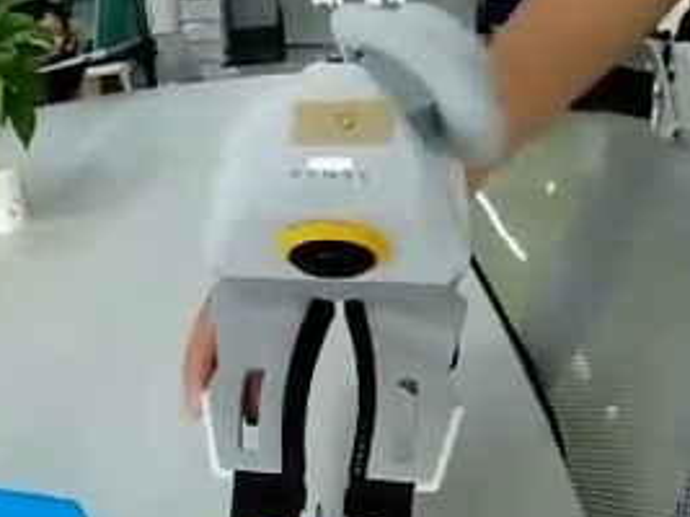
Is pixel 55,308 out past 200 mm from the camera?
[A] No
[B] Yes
[B] Yes
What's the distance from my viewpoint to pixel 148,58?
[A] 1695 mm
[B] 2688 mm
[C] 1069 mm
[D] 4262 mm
[A] 1695 mm
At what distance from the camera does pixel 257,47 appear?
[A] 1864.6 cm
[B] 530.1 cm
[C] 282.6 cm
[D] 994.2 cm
[B] 530.1 cm
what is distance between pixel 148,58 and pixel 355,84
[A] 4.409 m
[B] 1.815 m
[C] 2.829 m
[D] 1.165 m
[B] 1.815 m
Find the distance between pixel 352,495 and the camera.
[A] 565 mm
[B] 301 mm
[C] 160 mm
[C] 160 mm
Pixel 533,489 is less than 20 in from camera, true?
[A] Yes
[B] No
[A] Yes
